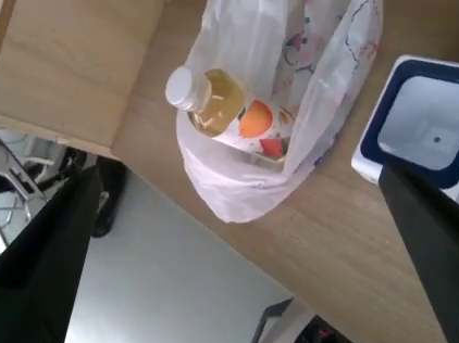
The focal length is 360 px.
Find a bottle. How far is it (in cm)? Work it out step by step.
Position in the image: (247, 123)
Endpoints: (213, 138), (244, 88)
Apparent span = √((244 − 213)² + (138 − 88)²) = 59 px
True span ≈ 6.1 cm
Distance = focal length × true span ÷ apparent span = 360 × 6.1 ÷ 59 = 37.2 cm
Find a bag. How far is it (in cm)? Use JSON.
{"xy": [293, 47], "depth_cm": 44.6}
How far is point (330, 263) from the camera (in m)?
0.364
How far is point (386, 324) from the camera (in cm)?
31.6
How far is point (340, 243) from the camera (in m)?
0.362
